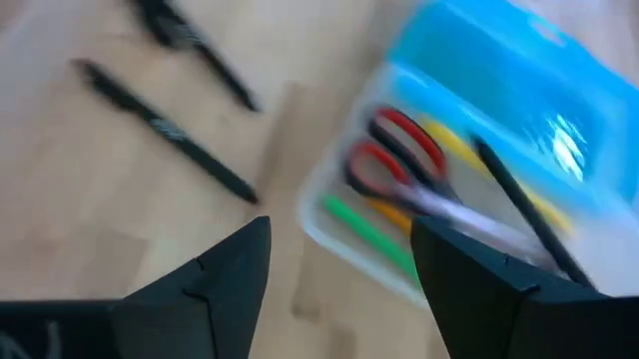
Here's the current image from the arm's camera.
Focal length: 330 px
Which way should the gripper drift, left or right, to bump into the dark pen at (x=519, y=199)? right
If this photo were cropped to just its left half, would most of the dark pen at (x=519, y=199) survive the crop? no
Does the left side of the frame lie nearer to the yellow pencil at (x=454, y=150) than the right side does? no
